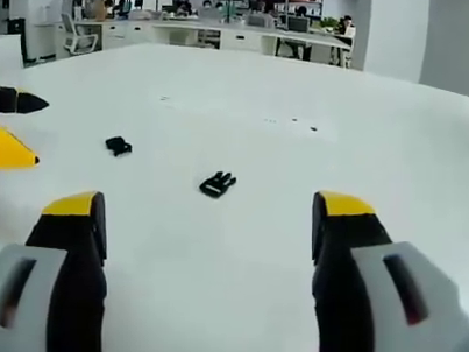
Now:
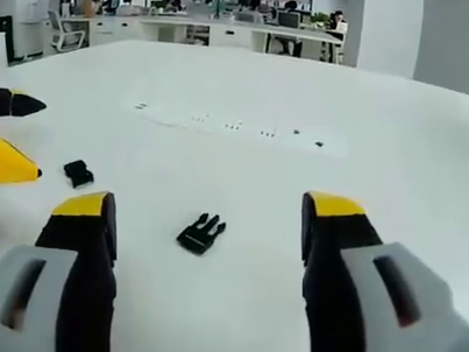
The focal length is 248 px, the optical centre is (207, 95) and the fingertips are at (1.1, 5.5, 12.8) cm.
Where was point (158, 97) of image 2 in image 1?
[173, 93]
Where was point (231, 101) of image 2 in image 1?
[240, 98]
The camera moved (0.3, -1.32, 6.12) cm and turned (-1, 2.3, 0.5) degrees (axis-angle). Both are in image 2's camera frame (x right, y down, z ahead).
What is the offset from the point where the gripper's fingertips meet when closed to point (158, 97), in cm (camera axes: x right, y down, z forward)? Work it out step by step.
Same point in image 1: (173, 93)
Lens distortion: small
Corrected for the turn = (173, 93) rotated by (1, -2.3, -0.5) degrees = (163, 89)
Disparity in y = 89 - 97 = -8 px, too small to triangulate
Estimated depth ~ 36.9 cm
Right of the camera = (x - centre x) * depth / focal length = (158 - 207) * 36.9 / 248 = -7.3 cm
Down from the camera = (y - centre y) * depth / focal length = (97 - 95) * 36.9 / 248 = 0.3 cm
Offset = (right, down, depth) - fingertips = (-7.3, 0.3, 36.9) - (1.1, 5.5, 12.8) = (-8.4, -5.2, 24.1) cm
Between the fingers? no
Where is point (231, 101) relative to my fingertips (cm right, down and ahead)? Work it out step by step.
Same point in image 1: (240, 98)
Lens distortion: small
Corrected for the turn = (240, 98) rotated by (1, -2.3, -0.5) degrees = (230, 93)
Disparity in y = 93 - 101 = -8 px, too small to triangulate
Estimated depth ~ 36.5 cm
Right of the camera ~ 3.4 cm
Down from the camera ~ 1.0 cm
Offset = (right, down, depth) - fingertips = (3.4, 1.0, 36.5) - (1.1, 5.5, 12.8) = (2.3, -4.5, 23.7) cm
Between the fingers? no
